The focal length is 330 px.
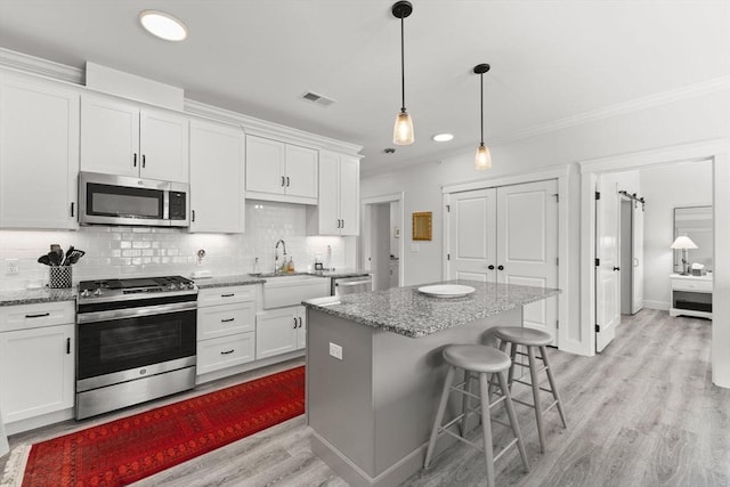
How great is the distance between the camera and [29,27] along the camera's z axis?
2.14 m

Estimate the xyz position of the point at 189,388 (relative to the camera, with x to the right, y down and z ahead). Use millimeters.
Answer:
(-1514, 1253, 2885)

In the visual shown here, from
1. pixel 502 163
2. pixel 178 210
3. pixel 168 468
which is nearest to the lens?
pixel 168 468

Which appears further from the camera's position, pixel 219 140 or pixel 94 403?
pixel 219 140

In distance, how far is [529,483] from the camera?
1.80 m

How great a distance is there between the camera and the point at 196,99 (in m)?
3.19

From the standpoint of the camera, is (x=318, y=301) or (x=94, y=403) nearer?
(x=318, y=301)

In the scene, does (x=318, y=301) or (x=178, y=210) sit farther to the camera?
(x=178, y=210)

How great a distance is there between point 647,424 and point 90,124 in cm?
471

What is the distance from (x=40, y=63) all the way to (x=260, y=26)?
1.77m

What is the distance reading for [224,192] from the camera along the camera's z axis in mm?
3385

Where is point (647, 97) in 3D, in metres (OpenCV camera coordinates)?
(2.69, -1.39, 3.18)

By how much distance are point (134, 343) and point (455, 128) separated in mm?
3882

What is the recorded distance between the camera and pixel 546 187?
157 inches

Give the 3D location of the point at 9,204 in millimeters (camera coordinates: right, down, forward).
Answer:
(-2504, -273, 2352)

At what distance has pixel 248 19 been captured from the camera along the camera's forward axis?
6.82ft

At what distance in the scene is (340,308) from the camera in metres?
1.81

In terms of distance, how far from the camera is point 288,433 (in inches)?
90.0

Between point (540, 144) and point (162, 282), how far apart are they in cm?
433

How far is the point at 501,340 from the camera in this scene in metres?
2.34

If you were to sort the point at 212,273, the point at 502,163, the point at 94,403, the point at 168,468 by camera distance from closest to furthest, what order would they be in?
the point at 168,468
the point at 94,403
the point at 212,273
the point at 502,163

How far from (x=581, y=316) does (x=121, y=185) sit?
472cm

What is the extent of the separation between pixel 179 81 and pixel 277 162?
121 cm
